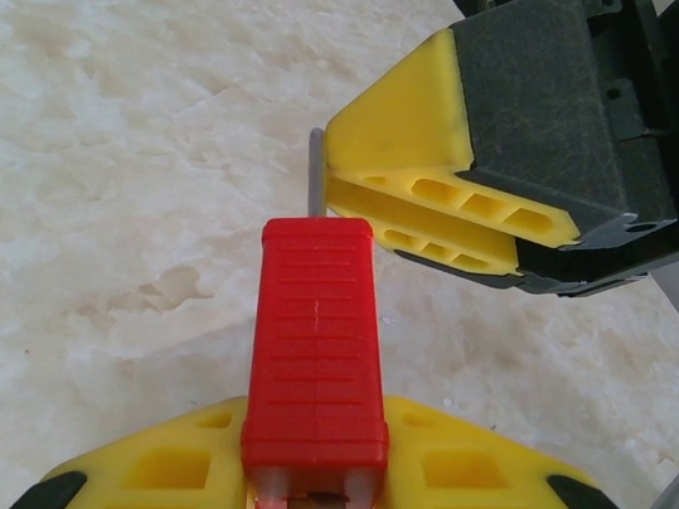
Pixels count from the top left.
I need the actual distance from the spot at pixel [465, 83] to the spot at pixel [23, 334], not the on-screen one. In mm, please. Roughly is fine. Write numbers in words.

two hundred forty-eight millimetres

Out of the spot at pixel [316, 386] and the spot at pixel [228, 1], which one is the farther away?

the spot at pixel [228, 1]

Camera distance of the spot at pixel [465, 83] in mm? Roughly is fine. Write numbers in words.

one hundred eight millimetres

